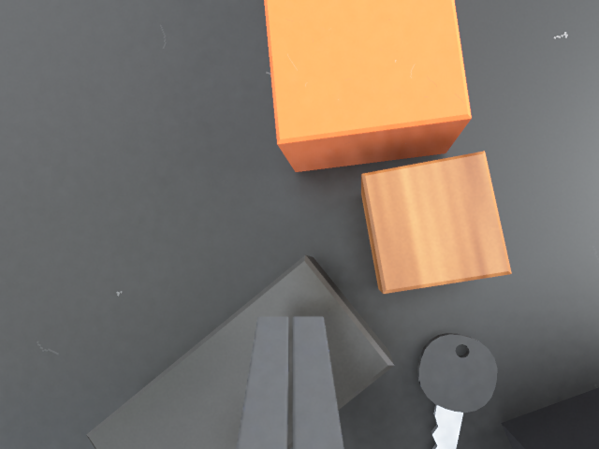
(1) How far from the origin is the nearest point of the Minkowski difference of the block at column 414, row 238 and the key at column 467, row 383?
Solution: approximately 1.7 centimetres
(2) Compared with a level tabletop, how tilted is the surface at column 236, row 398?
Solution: approximately 0°
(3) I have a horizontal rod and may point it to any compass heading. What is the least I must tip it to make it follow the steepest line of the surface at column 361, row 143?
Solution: approximately 90°
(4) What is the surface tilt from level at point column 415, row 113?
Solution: approximately 0°
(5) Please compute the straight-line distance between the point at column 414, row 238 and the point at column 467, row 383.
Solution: approximately 5.3 centimetres
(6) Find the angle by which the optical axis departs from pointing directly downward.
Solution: approximately 10°
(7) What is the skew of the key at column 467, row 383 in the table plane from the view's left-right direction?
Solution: approximately 76°
